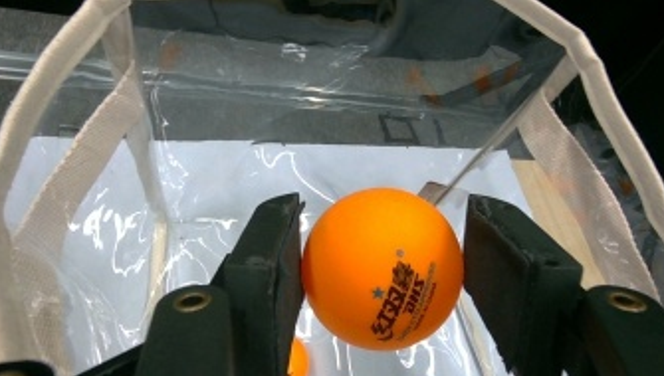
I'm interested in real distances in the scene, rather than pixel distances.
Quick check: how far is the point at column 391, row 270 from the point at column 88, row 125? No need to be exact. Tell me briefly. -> Roughly 14 cm.
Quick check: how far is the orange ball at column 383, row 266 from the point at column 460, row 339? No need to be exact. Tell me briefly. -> Roughly 30 cm.
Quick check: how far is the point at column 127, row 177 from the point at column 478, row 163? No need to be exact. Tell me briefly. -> Roughly 27 cm.
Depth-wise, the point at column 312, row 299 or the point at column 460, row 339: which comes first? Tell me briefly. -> The point at column 312, row 299 is in front.
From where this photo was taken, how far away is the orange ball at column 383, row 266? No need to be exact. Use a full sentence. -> The orange ball at column 383, row 266 sits about 7 cm away.
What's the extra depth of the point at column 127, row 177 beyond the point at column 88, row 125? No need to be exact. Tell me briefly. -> The point at column 127, row 177 is farther by 18 cm.
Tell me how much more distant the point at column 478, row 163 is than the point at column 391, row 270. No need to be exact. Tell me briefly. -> Approximately 24 cm.
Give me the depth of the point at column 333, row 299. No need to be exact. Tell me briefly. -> 8 cm.
